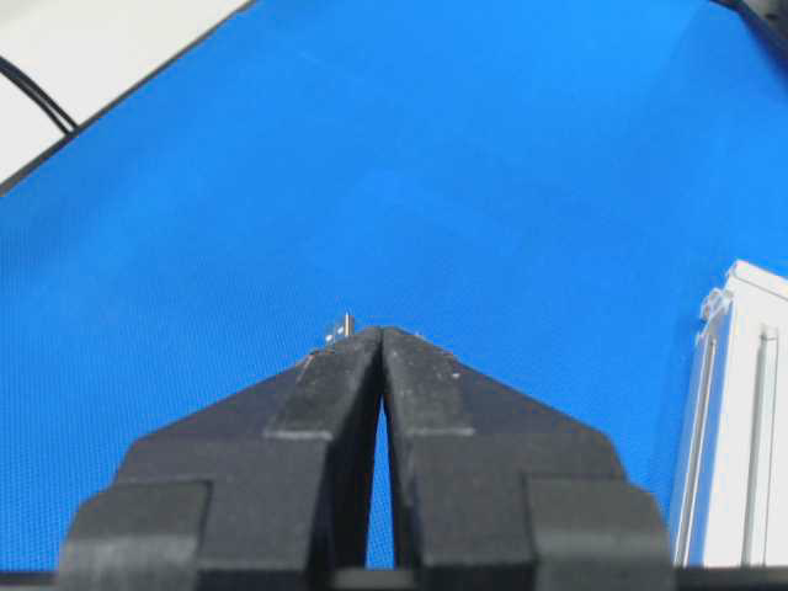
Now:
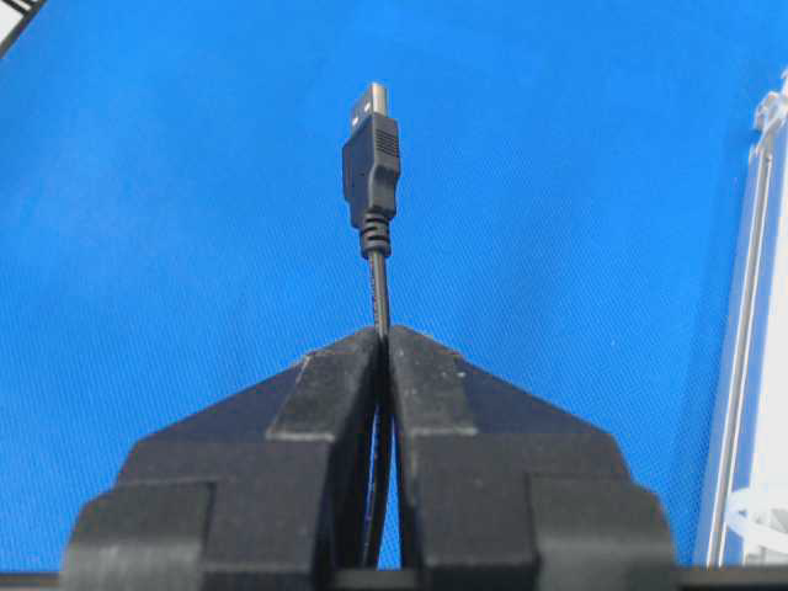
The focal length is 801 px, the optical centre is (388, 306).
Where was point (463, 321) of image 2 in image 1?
hidden
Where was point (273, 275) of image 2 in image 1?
hidden
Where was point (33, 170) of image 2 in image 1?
[51, 264]
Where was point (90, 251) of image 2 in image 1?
[92, 341]
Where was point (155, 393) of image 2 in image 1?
hidden
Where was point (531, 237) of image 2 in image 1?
[501, 383]
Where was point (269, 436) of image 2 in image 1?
on the gripper
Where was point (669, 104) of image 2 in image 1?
[627, 288]
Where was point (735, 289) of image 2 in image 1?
[682, 452]
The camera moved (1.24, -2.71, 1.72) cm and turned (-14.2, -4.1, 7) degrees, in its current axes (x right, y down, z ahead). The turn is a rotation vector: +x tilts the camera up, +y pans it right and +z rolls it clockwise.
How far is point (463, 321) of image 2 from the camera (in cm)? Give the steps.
Same point in image 1: hidden, so can't triangulate
Estimated depth ≈ 25.3 cm
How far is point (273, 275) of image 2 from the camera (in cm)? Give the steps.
Same point in image 1: hidden, so can't triangulate
Estimated depth ≈ 25.6 cm
